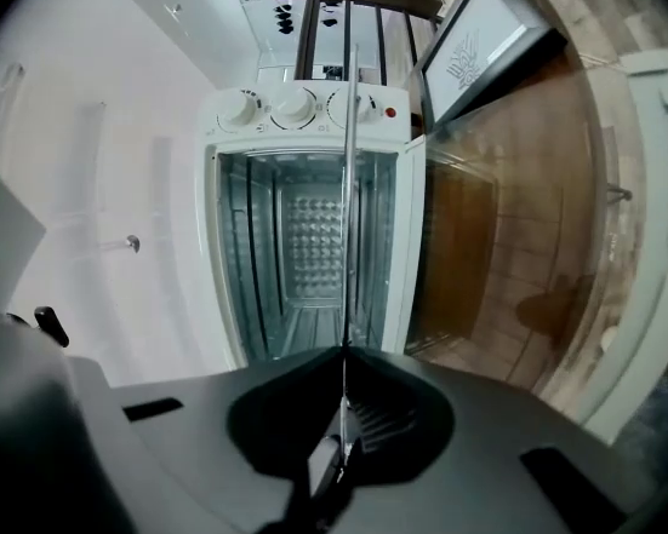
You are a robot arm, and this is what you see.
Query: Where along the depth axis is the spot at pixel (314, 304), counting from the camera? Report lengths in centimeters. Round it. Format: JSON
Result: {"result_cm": 49}
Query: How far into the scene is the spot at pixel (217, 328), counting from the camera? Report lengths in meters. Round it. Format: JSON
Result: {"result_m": 0.22}
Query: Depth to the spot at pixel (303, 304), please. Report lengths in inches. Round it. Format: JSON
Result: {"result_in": 19}
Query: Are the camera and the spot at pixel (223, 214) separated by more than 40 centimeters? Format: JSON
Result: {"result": false}
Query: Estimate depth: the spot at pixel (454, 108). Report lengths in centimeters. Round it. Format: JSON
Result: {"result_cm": 10}
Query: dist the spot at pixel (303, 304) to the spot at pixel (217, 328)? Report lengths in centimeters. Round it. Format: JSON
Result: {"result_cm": 27}
